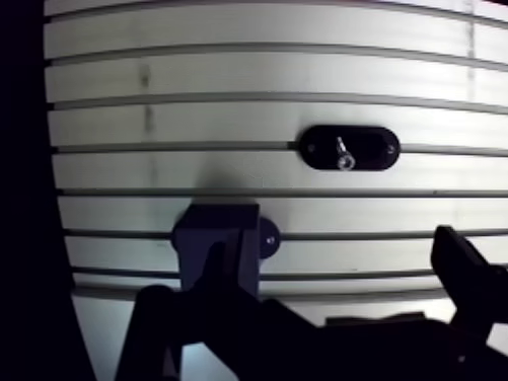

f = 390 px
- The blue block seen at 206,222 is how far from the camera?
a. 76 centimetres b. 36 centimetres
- b
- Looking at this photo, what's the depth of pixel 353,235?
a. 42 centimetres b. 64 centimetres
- a
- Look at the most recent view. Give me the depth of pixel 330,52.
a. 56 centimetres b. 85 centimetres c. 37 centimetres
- c
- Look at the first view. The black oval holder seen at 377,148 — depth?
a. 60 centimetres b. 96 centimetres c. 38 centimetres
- c
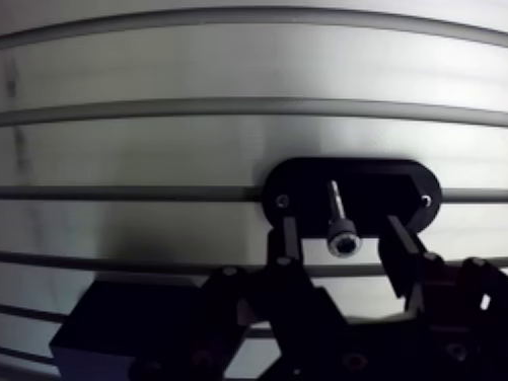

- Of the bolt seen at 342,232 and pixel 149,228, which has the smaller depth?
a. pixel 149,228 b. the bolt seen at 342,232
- b
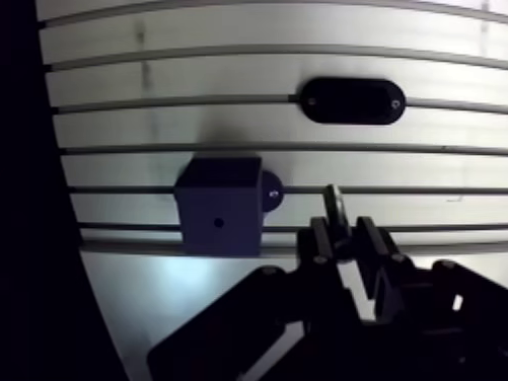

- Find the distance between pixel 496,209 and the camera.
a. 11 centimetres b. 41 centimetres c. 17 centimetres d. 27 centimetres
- b
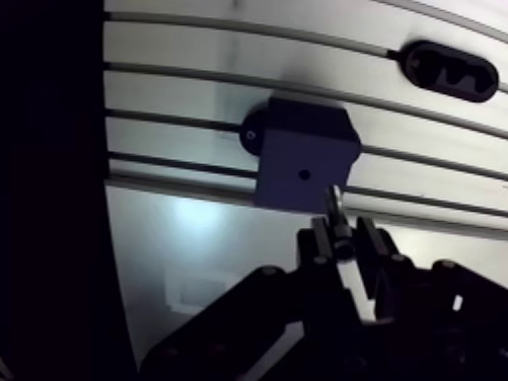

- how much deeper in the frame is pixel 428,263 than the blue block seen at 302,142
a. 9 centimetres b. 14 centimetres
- b
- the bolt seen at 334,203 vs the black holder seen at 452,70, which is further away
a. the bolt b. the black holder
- b
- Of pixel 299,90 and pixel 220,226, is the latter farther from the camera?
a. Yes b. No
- a
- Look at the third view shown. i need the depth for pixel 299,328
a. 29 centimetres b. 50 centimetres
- b
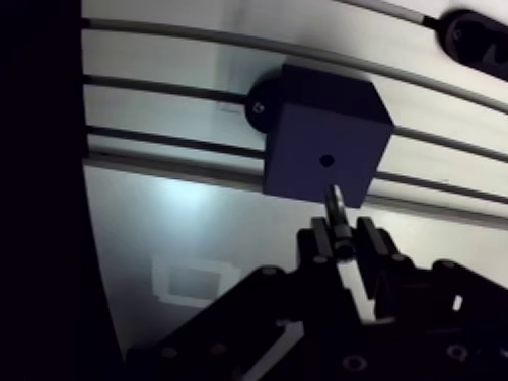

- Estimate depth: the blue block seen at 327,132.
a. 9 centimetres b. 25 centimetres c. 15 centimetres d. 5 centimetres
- b
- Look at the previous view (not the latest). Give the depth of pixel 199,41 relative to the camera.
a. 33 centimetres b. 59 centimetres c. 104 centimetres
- a
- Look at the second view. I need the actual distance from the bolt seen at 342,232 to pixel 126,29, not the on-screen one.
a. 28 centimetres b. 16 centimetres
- b
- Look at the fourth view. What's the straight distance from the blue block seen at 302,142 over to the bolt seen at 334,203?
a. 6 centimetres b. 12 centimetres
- b
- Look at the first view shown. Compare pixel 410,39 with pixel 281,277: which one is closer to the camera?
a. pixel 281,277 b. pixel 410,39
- b
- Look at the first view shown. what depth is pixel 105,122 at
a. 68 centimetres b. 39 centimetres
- b
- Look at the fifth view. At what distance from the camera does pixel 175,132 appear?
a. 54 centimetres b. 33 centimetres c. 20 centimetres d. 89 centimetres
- b
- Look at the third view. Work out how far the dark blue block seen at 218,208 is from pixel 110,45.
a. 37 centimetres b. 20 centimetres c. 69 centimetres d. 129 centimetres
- b
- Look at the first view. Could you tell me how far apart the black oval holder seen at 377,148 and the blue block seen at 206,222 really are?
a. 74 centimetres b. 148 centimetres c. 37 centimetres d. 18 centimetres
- d
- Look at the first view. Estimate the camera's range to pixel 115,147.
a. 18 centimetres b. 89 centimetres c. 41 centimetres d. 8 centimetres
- c
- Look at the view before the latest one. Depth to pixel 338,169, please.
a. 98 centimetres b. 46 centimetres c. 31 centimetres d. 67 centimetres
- c
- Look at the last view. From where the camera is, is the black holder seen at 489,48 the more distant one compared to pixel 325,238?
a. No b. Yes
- b
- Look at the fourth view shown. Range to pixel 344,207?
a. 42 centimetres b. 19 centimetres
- a
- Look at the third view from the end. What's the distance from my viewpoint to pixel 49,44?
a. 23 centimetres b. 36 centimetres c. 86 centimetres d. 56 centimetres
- b
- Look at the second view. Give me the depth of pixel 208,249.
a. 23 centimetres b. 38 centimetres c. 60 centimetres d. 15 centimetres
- a
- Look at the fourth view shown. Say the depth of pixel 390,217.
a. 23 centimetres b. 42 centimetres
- b
